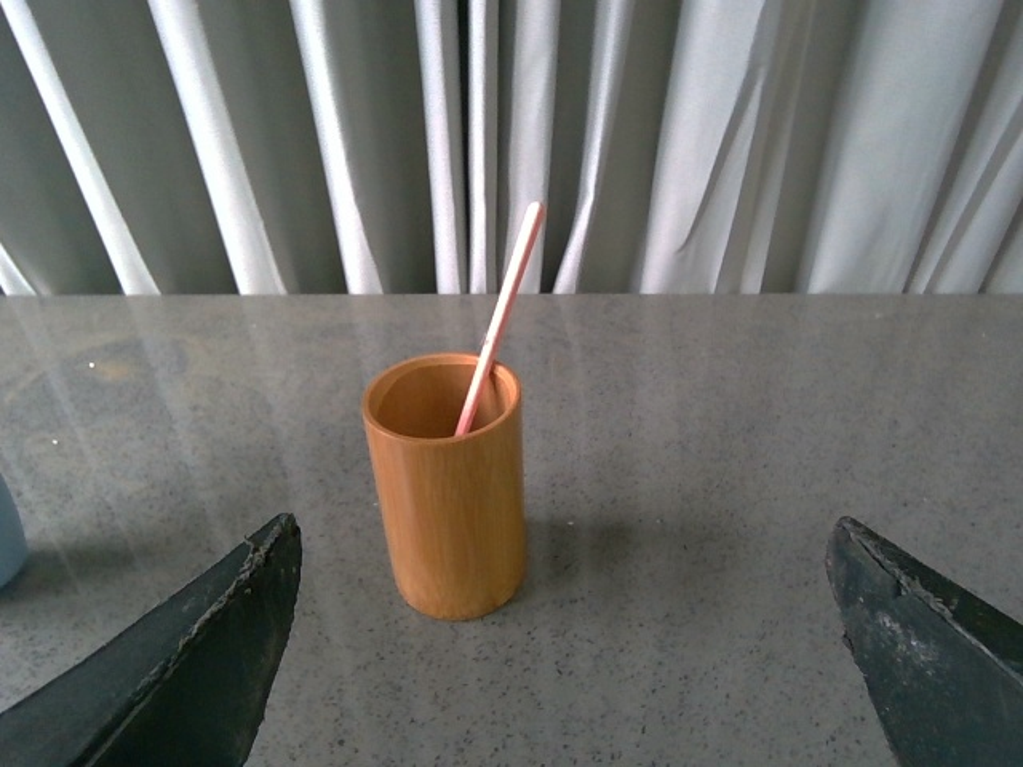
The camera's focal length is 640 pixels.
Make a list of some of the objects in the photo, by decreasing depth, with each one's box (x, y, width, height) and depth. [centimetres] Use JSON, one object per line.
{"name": "white curtain", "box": [0, 0, 1023, 294], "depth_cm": 66.7}
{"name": "blue cup", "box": [0, 476, 27, 110], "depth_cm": 37.5}
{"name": "pink straw", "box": [456, 201, 87, 235], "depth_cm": 32.6}
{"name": "orange cup", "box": [361, 353, 165, 267], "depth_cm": 31.2}

